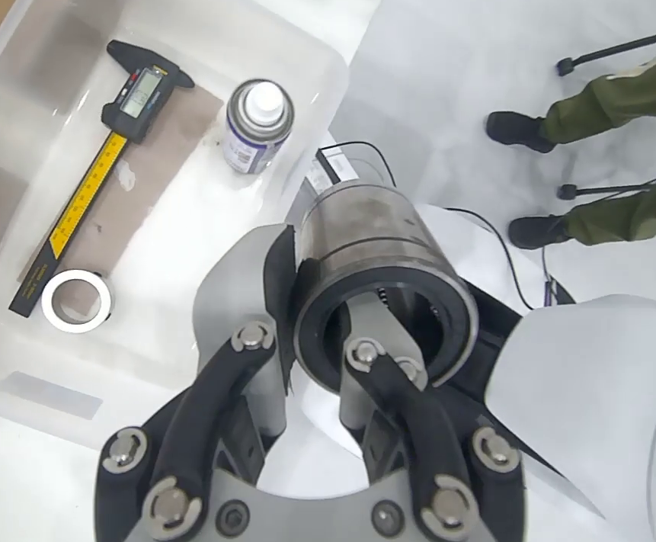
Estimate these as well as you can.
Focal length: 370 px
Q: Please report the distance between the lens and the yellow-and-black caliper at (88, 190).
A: Roughly 28.1 centimetres from the viewpoint.
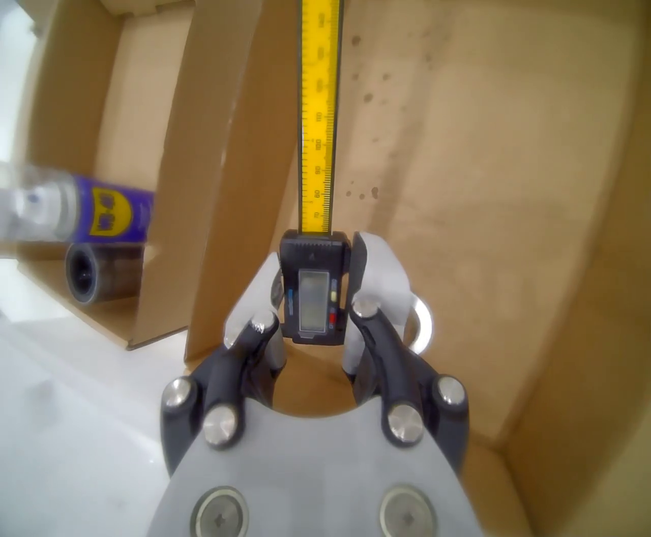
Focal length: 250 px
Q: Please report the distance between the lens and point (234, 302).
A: Roughly 17.9 centimetres from the viewpoint.
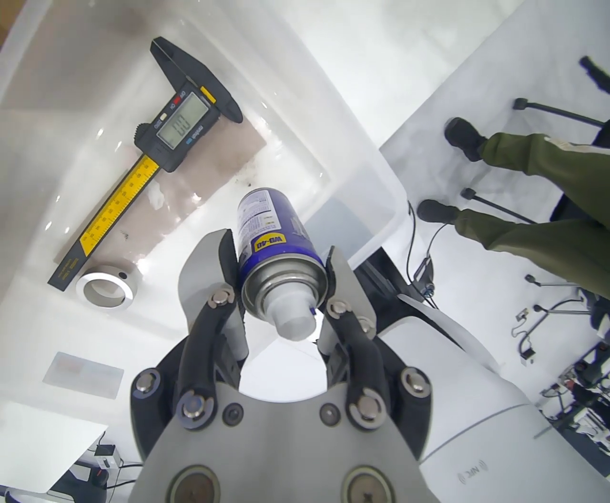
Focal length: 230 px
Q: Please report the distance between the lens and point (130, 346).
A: Roughly 27.0 centimetres from the viewpoint.
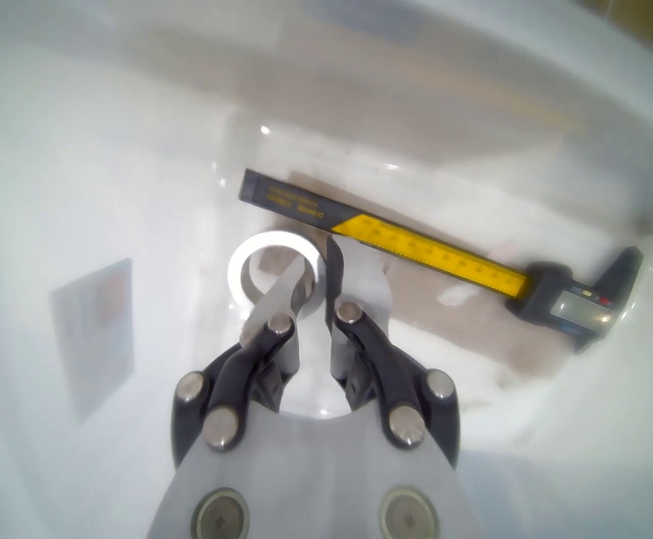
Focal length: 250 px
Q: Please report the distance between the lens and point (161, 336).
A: Roughly 16.4 centimetres from the viewpoint.
